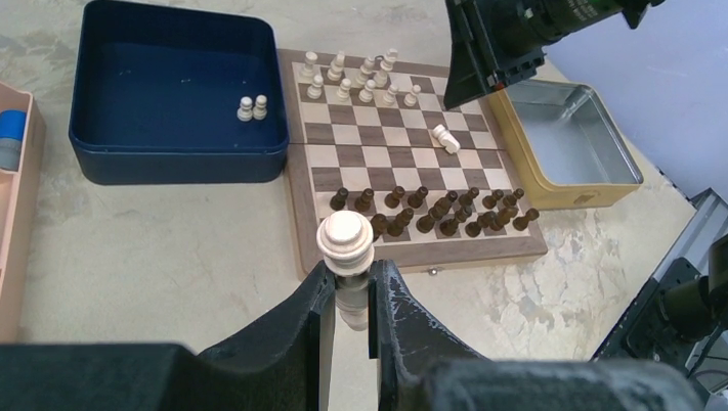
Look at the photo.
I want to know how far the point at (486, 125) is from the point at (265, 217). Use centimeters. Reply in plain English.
The point at (486, 125) and the point at (265, 217) are 31.7cm apart.

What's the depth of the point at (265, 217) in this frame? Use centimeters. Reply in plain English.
From the viewpoint of this photo, the point at (265, 217) is 44.3cm away.

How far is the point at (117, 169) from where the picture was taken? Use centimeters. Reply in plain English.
The point at (117, 169) sits 39.1cm from the camera.

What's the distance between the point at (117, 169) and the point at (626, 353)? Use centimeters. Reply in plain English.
In the real scene, the point at (117, 169) and the point at (626, 353) are separated by 56.3cm, point to point.

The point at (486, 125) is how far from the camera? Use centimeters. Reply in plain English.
The point at (486, 125) lies at roughly 57.7cm from the camera.

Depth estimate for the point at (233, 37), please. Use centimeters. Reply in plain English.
The estimated depth of the point at (233, 37) from the camera is 51.2cm.

